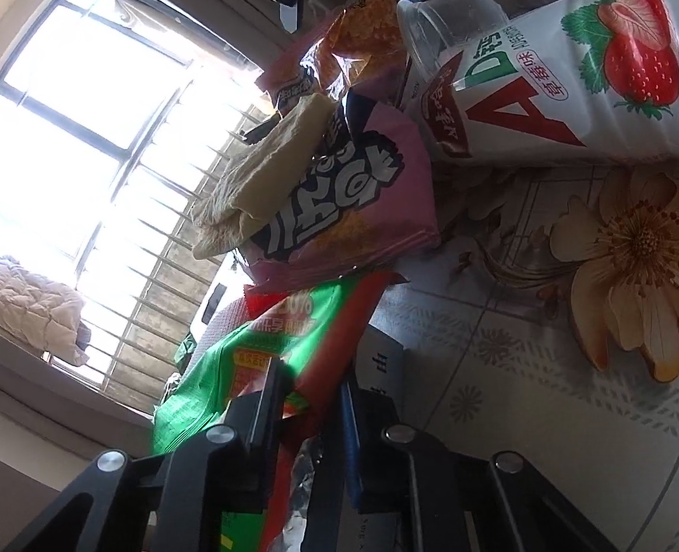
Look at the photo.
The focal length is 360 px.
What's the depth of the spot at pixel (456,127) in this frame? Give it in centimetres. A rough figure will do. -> The depth is 14 cm.
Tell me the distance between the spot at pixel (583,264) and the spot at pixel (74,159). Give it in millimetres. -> About 2482 mm.
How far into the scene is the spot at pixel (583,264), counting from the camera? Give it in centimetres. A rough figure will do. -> I'd estimate 11 cm.
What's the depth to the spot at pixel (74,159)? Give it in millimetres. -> Its depth is about 1715 mm.
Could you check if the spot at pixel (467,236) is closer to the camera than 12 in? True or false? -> True.
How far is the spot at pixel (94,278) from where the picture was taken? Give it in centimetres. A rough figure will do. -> 180 cm.
